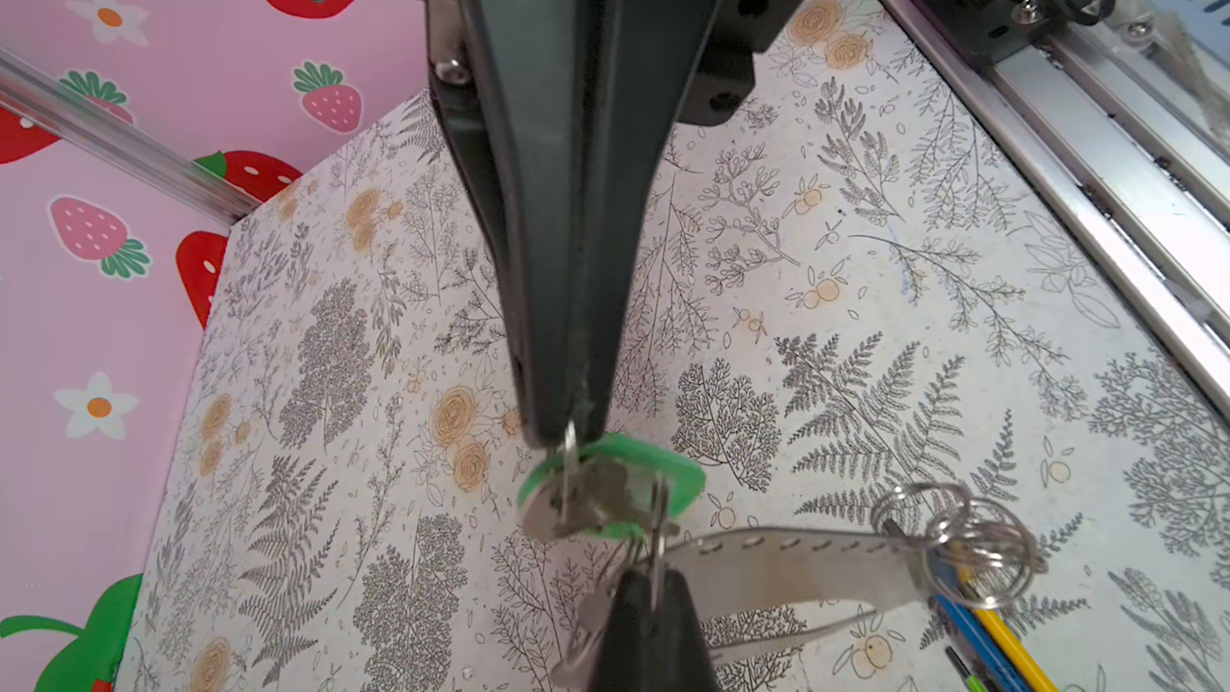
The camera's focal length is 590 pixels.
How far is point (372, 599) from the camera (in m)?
0.376
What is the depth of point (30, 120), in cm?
61.2
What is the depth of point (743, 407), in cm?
31.6
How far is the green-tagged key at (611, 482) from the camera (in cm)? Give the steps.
Physical size ≈ 1.7 cm
Edges: (611, 434), (612, 538)
Apparent size = √((612 - 611)² + (538 - 434)²) = 104 px
Distance = focal length · physical size / apparent size = 590 · 1.7 / 104 = 9.6 cm
